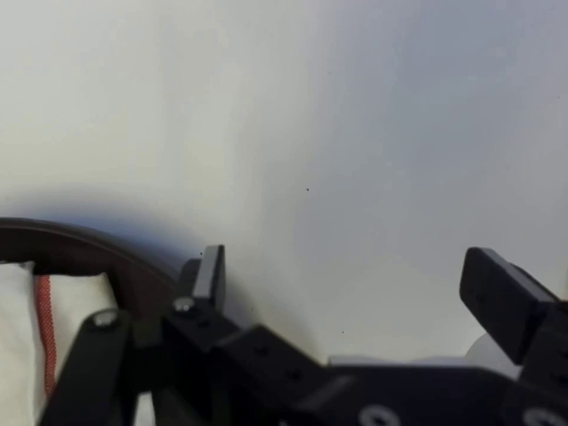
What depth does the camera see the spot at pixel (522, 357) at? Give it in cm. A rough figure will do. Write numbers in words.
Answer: Thirteen centimetres
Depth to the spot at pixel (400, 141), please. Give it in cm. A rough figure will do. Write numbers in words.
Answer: Twenty-eight centimetres
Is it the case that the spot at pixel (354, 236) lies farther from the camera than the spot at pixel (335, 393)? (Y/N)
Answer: Y
